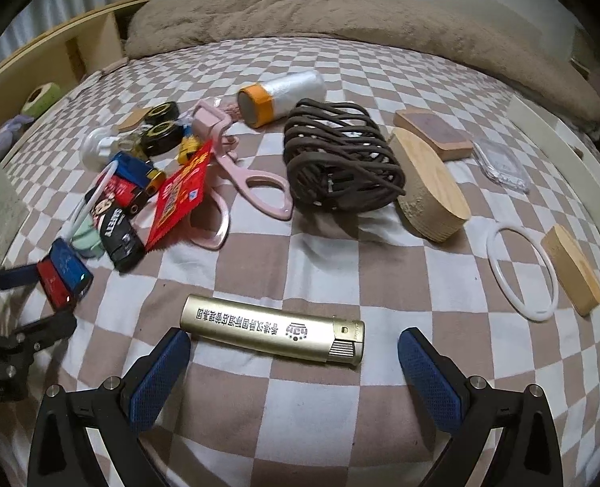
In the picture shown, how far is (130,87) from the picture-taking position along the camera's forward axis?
0.351 meters

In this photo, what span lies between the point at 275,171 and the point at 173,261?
0.301 ft

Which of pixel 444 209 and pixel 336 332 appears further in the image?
pixel 444 209

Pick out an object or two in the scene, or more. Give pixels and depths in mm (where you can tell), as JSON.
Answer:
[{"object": "gold lighter", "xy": [273, 331], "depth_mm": 96}, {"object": "beige blanket", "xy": [333, 20]}]

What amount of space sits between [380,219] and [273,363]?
3.98 inches

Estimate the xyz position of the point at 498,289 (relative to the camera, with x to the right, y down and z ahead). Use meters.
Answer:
(0.123, 0.026, 0.114)

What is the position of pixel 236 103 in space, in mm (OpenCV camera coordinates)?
(-64, -145, 219)

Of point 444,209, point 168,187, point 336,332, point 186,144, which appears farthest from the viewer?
point 186,144

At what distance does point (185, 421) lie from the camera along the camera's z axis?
0.079m

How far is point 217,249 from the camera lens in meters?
0.132

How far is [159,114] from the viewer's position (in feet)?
0.779

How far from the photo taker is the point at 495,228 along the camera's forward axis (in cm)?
14.3

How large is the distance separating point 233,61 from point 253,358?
508 millimetres

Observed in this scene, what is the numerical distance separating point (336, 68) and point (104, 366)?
45.4 centimetres

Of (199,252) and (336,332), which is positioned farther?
(199,252)

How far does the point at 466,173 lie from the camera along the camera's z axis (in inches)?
7.14

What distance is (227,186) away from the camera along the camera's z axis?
16.0 cm

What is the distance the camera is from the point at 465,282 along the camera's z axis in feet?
0.385
